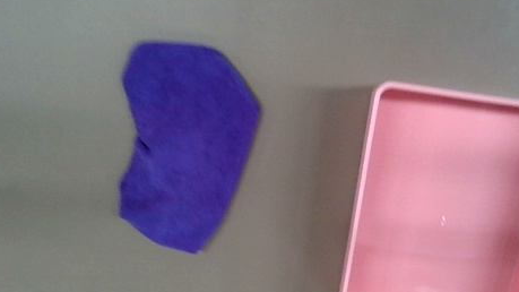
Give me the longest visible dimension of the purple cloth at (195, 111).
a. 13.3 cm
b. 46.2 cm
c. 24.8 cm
c.
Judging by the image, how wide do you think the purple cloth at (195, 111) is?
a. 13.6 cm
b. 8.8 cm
a.
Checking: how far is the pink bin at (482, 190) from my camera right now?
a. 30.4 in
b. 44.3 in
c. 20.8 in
c.
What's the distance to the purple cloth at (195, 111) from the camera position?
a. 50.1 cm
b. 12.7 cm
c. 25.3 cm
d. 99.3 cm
a.
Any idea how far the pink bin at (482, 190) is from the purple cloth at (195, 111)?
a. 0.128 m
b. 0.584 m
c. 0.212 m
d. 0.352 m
d.
